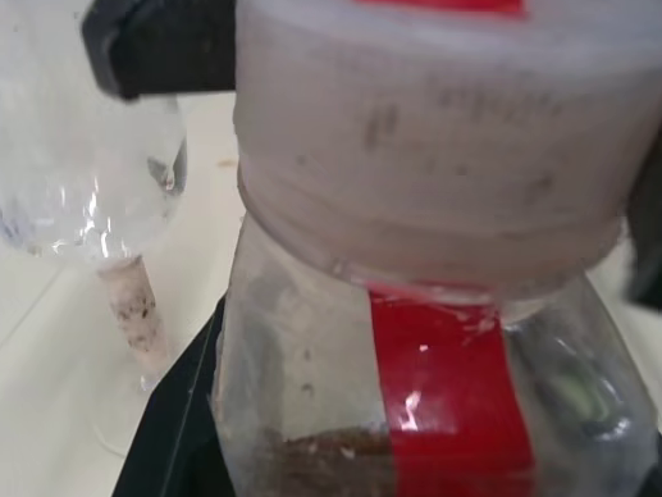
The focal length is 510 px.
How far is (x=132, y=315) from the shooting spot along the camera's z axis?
0.623ft

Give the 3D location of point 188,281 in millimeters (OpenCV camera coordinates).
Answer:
(-78, 18, 278)

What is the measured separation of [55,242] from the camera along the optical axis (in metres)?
0.151

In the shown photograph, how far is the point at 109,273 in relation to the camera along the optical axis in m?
0.176

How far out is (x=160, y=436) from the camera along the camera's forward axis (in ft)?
0.200

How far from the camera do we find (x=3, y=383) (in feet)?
0.759

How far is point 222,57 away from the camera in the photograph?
2.32 inches

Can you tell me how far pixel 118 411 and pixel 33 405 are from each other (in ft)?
0.131

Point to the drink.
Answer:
[324, 480]

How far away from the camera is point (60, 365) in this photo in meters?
0.238

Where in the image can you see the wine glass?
(55, 121)

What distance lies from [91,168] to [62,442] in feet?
0.421

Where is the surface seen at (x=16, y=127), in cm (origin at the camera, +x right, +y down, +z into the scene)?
(-8.1, -3.1, 12.8)

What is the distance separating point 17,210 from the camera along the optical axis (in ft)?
0.466

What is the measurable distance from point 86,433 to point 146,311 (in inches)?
2.50
